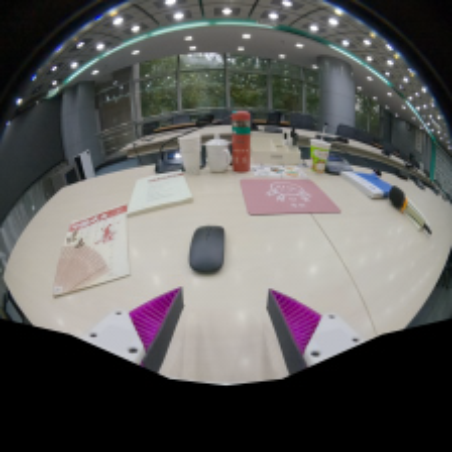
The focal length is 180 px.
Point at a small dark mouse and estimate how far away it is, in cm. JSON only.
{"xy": [208, 243], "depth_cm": 29.4}
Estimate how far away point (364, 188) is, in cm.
49.7
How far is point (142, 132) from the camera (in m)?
3.998
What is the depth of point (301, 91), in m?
4.068
